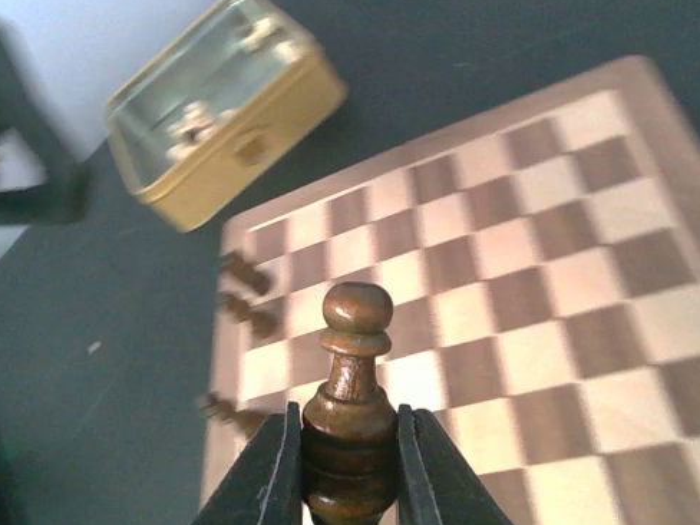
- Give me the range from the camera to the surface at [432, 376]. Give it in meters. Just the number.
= 0.274
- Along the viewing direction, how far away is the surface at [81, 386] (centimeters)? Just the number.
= 43.3
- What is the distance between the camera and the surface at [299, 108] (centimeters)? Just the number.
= 43.8
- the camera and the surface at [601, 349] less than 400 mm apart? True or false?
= true
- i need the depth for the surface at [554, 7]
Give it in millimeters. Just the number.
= 395
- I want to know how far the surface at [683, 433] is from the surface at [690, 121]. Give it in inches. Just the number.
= 6.9
